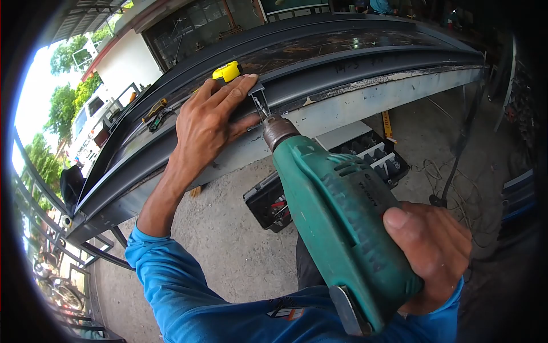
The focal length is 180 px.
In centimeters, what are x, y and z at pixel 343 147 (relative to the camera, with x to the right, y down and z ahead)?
(39.7, -13.2, 104.5)

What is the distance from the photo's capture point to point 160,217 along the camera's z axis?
0.749 ft

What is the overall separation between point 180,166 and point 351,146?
1.06 meters

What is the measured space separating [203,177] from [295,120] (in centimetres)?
19.5

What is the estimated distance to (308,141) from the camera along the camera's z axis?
0.423ft

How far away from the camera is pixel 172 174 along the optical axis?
211mm

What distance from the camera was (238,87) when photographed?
0.19m

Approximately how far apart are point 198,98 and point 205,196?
46.32 inches

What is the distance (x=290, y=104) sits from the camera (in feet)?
0.82

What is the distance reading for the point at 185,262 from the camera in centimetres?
25.7

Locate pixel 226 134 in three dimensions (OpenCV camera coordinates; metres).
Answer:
(-0.064, -0.042, 0.203)

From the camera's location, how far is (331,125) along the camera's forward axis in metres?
0.31

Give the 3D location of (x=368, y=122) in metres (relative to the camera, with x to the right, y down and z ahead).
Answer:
(0.711, -0.370, 1.239)

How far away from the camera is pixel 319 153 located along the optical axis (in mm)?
119

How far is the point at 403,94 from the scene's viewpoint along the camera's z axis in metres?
0.29
